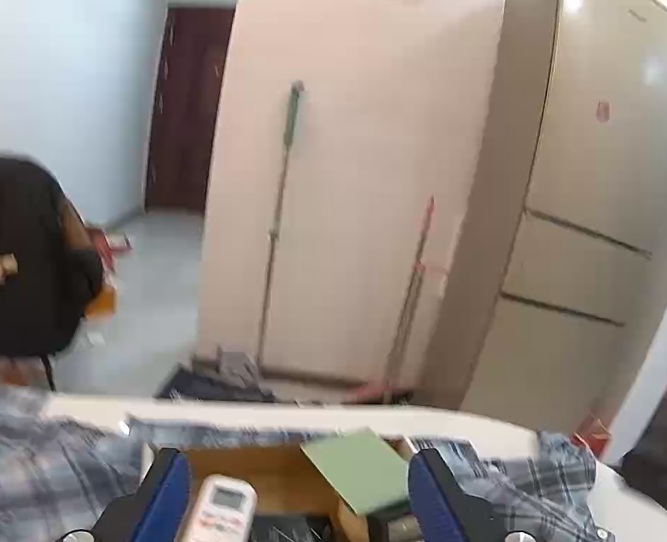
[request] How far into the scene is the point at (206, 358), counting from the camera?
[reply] 1736 millimetres
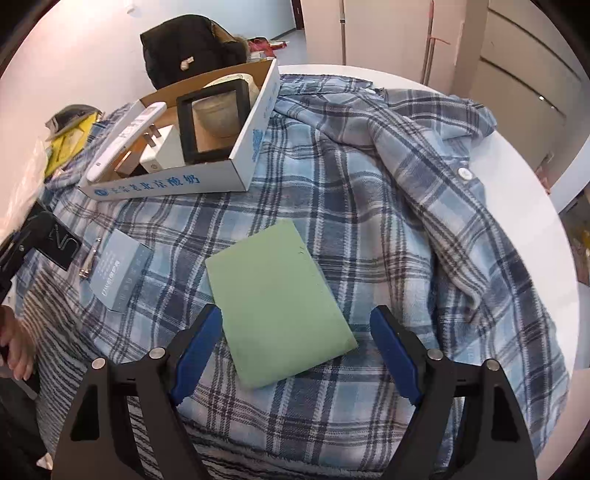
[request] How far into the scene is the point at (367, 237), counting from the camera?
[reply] 144 millimetres
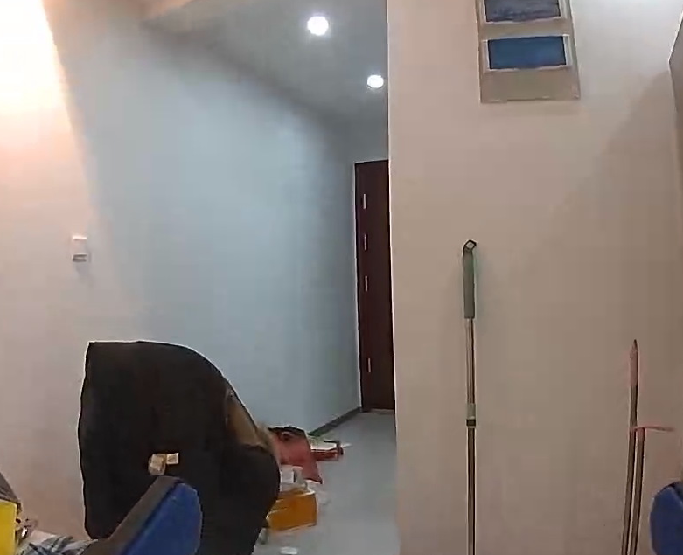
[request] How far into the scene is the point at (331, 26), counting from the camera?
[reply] 2666 millimetres
